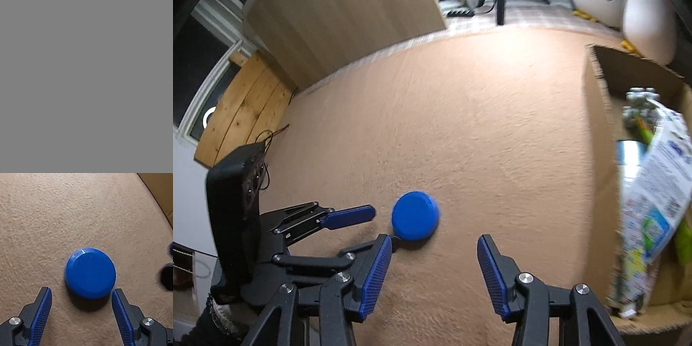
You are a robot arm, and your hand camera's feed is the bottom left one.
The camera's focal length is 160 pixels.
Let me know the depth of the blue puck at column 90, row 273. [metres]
Approximately 0.141 metres.

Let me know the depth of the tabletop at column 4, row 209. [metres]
Approximately 0.157 metres.

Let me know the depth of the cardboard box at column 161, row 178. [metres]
Approximately 0.215 metres.

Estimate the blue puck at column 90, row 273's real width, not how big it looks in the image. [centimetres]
Approximately 4.9 centimetres.

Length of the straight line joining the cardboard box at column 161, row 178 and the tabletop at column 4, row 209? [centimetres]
Approximately 23.8 centimetres.

